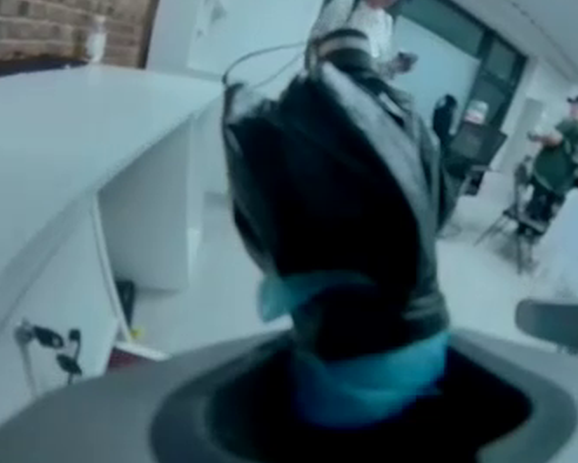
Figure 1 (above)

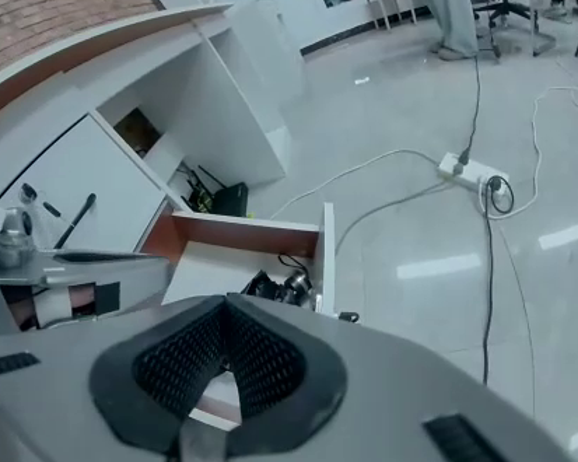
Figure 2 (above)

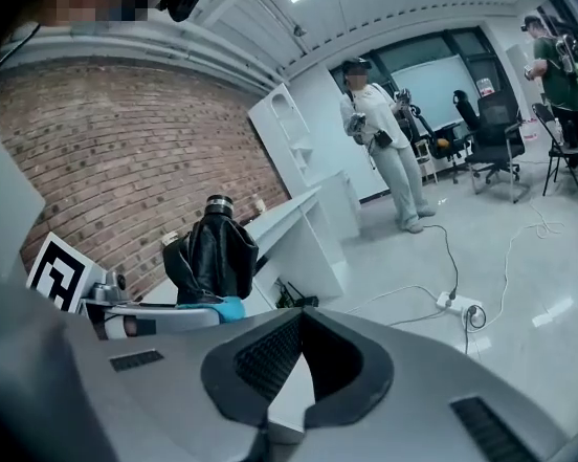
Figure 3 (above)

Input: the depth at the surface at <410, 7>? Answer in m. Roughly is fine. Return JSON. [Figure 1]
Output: {"value_m": 2.3}
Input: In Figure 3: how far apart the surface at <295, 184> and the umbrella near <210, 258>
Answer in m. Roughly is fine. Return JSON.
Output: {"value_m": 1.7}
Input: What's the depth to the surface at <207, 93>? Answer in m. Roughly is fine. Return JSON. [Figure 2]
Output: {"value_m": 0.6}
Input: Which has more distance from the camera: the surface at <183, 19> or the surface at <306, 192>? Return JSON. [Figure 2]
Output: {"value": "surface at <306, 192>"}
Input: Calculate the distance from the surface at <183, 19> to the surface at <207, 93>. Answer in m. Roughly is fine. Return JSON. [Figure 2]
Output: {"value_m": 0.3}
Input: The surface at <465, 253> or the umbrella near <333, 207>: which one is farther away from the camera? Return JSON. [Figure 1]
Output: {"value": "surface at <465, 253>"}
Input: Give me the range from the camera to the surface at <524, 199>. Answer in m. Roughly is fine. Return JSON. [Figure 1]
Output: {"value_m": 1.5}
